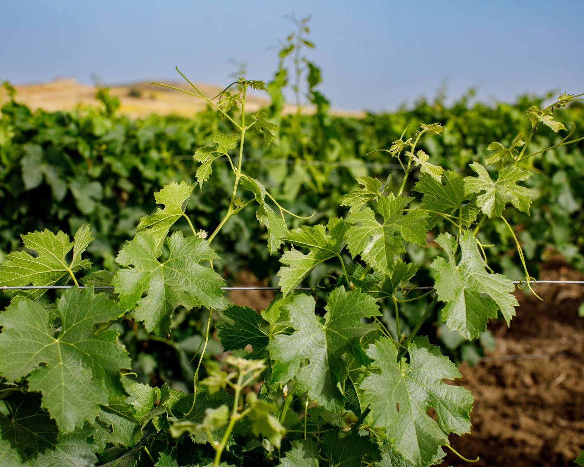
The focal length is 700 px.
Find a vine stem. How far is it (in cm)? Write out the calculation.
Location: (200, 363)
Opposite edges: (188, 414), (211, 308)
Size in the image = sqrt((211 - 188)^2 + (414 - 308)^2) = 108 px
True size ≈ 13.4 cm
Distance from the camera = focal length * true size / size in the image = 700 * 13.4 / 108 = 86.9 cm
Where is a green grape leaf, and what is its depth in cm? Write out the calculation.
Location: (322, 345)
Opposite edges: (296, 387), (356, 291)
Size in the image = sqrt((356 - 296)^2 + (387 - 291)^2) = 113 px
True size ≈ 12.8 cm
Distance from the camera = focal length * true size / size in the image = 700 * 12.8 / 113 = 79.3 cm
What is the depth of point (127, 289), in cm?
80.7
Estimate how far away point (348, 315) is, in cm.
80.7
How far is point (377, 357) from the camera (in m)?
0.790
